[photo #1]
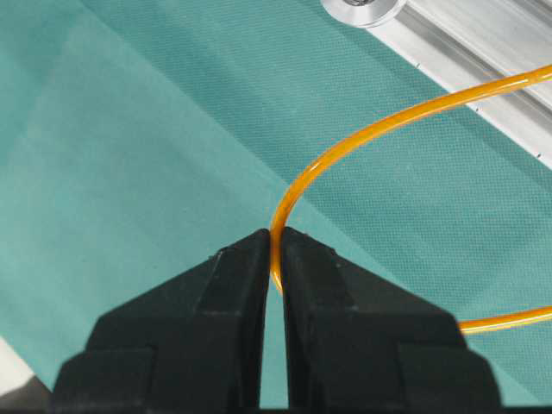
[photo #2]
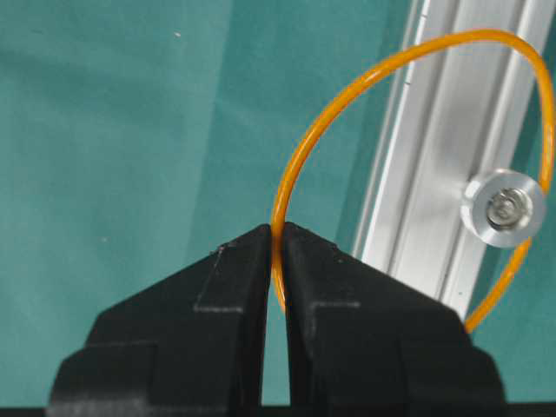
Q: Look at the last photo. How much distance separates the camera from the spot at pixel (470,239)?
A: That's 0.284 m.
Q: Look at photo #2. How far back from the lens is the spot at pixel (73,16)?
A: It's 0.278 m away.
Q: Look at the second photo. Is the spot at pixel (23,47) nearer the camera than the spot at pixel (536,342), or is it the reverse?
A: The spot at pixel (23,47).
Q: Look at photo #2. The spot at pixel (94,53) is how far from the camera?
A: 0.283 m or so.
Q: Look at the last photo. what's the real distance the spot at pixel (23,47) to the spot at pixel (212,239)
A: Best guess: 0.136 m.
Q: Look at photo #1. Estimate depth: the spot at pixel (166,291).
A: I'd estimate 0.092 m.
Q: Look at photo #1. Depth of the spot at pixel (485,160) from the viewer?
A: 0.262 m or so.
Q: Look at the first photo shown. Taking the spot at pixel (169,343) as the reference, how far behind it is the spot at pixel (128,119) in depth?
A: Around 0.259 m, I think.
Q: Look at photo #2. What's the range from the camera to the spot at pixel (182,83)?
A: The camera is 0.288 m from the spot at pixel (182,83).
